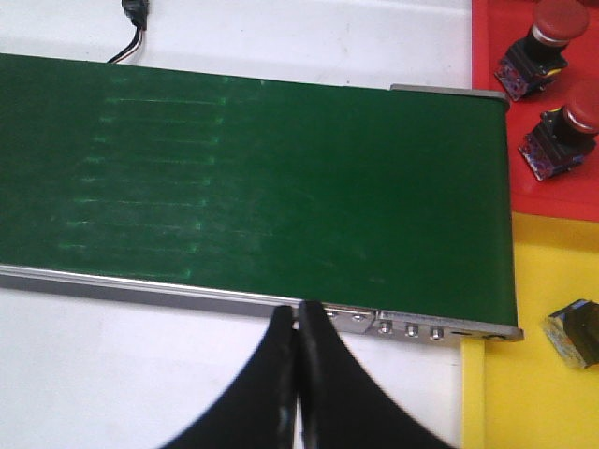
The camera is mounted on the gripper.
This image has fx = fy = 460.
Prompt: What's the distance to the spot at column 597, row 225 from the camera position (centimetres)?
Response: Roughly 31.2 centimetres.

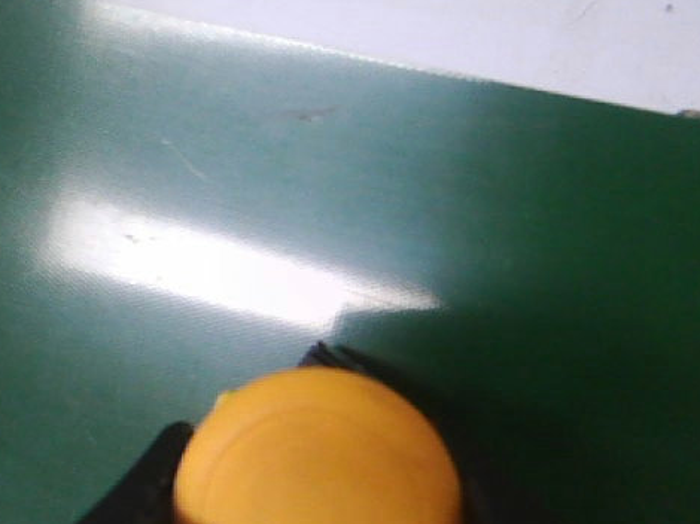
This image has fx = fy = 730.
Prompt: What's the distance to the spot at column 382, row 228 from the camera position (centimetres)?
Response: Roughly 17.1 centimetres.

